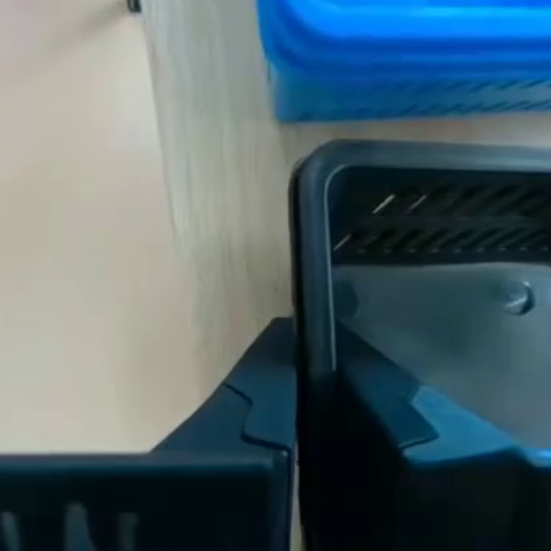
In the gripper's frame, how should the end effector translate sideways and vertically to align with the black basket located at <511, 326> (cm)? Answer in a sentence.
The alignment correction needed for the black basket located at <511, 326> in the gripper's own frame is 7 cm right and 2 cm down.
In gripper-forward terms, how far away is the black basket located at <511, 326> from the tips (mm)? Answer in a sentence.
In the gripper's forward direction, the gap from the tips to the black basket located at <511, 326> measures 53 mm.
